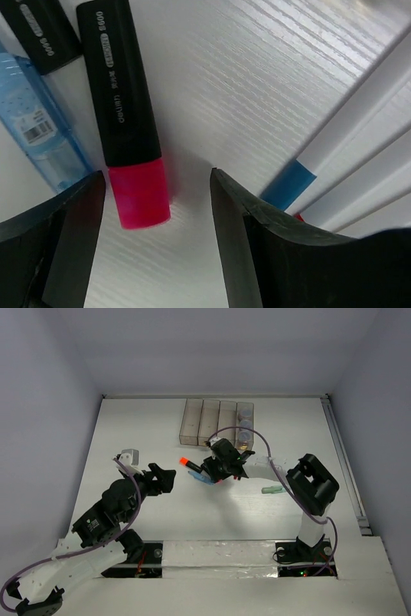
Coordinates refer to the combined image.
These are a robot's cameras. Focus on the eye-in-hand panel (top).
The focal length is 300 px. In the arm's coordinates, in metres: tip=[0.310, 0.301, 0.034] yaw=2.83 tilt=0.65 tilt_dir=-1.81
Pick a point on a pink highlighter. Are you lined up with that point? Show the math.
Pink highlighter: pixel (121, 104)
Spot straight below the gripper: (156, 177)
Error right in the image ≈ -0.014 m
Error up in the image ≈ 0.037 m
Image right, in the arm's axes = (cos(yaw), sin(yaw)) = (cos(2.83), sin(2.83)) = (-0.952, 0.307)
Image up, in the arm's axes = (-sin(yaw), cos(yaw)) = (-0.307, -0.952)
Move = error right * image right + error up * image up = -0.014 * (-0.952, 0.307) + 0.037 * (-0.307, -0.952) = (0.002, -0.040) m
Goal = tip + move = (0.310, 0.301) + (0.002, -0.040) = (0.312, 0.261) m
Length of the move = sqrt(0.002^2 + (-0.040)^2) = 0.040 m
Lined up (within 0.02 m)? 0.040 >= 0.02, so no
